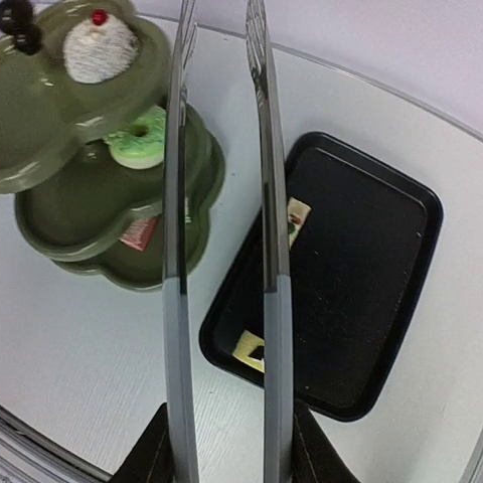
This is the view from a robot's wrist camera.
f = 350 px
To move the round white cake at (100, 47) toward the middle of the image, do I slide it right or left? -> right
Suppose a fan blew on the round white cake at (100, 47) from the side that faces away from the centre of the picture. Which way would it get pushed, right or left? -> right
